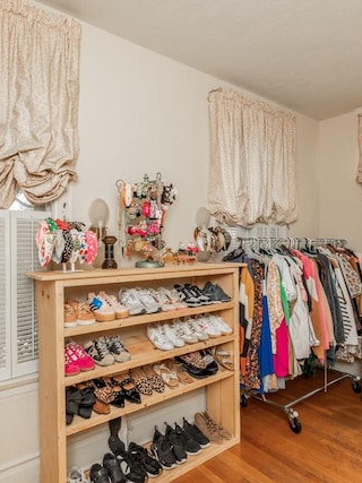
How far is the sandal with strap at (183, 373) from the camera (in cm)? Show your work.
Edges: (171, 362), (190, 383)
Physical size: about 19.9 cm
Size in the image = sqrt((190 - 171)^2 + (383 - 362)^2) = 28 px
Focal length: about 330 px
Depth = focal length * physical size / size in the image = 330 * 19.9 / 28 = 234.5 cm
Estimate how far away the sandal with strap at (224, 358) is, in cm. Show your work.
Edges: (218, 346), (230, 371)
Physical size: about 20.1 cm
Size in the image = sqrt((230 - 218)^2 + (371 - 346)^2) = 28 px
Depth = focal length * physical size / size in the image = 330 * 20.1 / 28 = 236.9 cm
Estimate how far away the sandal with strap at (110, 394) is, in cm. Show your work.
Edges: (94, 392), (123, 392)
Physical size: about 17.0 cm
Size in the image = 123 - 94 = 29 px
Depth = focal length * physical size / size in the image = 330 * 17.0 / 29 = 193.4 cm
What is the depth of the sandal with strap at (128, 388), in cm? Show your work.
Edges: (118, 374), (140, 403)
Physical size: about 22.0 cm
Size in the image = sqrt((140 - 118)^2 + (403 - 374)^2) = 36 px
Depth = focal length * physical size / size in the image = 330 * 22.0 / 36 = 201.7 cm
